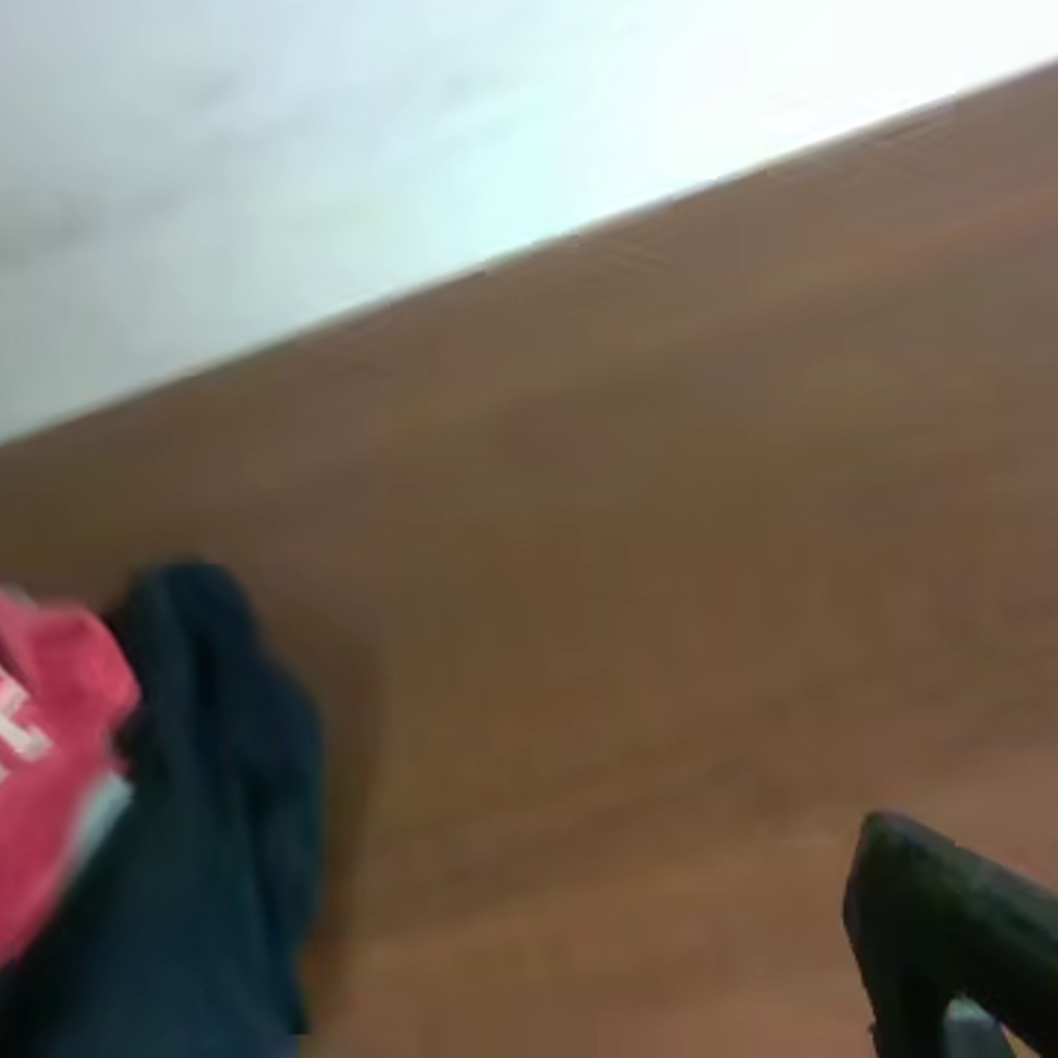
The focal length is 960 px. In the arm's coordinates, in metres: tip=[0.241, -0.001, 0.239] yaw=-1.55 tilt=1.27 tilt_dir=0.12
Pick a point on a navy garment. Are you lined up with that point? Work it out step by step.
Navy garment: at (151, 974)
Where the gripper would land if lowered straight down: below the picture
Error right in the picture: about -0.147 m
Error up in the picture: about 0.078 m
Picture right, in the arm's axes = (cos(yaw), sin(yaw)) = (cos(-1.55), sin(-1.55)) = (0.021, -1.000)
Picture up, in the arm's axes = (-sin(yaw), cos(yaw)) = (1.000, 0.021)
Move = error right * picture right + error up * picture up = -0.147 * (0.021, -1.000) + 0.078 * (1.000, 0.021) = (0.075, 0.149) m
Target = tip + move = (0.241, -0.001) + (0.075, 0.149) = (0.316, 0.148) m
Length of the move = sqrt(0.075^2 + 0.149^2) = 0.167 m
Lined up (within 0.02 m)? 0.167 >= 0.02, so no
